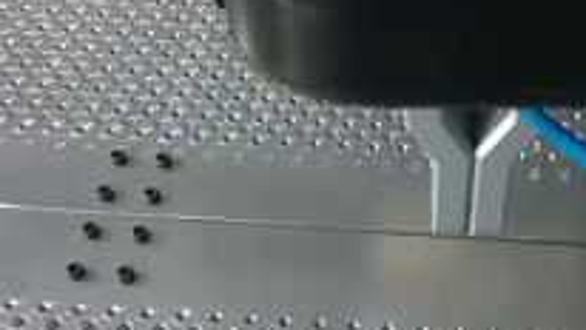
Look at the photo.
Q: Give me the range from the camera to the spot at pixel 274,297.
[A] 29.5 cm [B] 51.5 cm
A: B
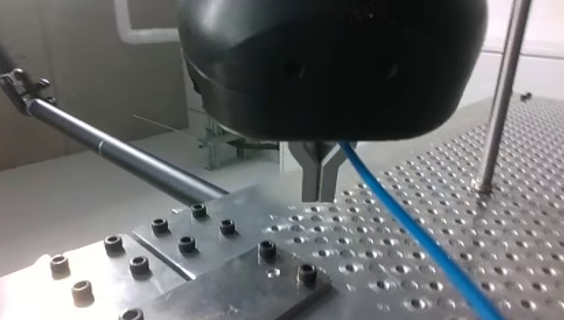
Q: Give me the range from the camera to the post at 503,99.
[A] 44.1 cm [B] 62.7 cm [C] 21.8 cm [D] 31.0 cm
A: D
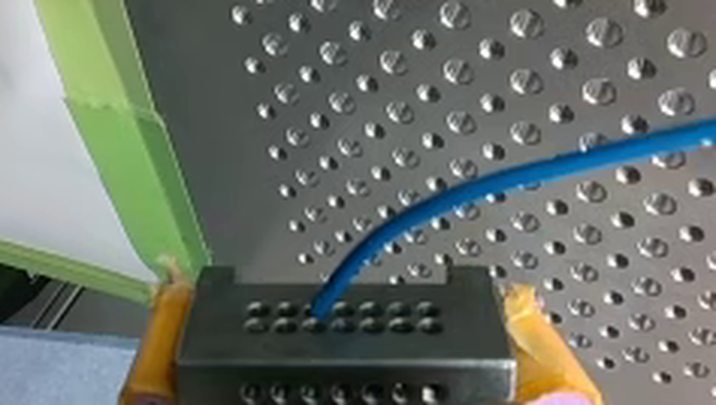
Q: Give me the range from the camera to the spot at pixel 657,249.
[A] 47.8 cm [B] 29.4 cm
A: B
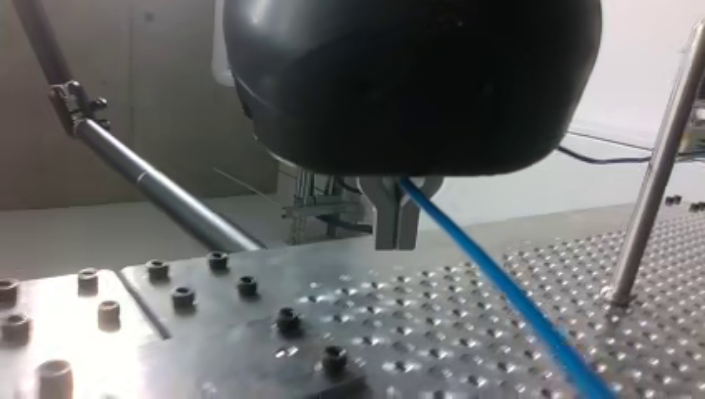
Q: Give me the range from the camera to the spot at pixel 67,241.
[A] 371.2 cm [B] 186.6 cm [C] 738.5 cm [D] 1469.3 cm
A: B
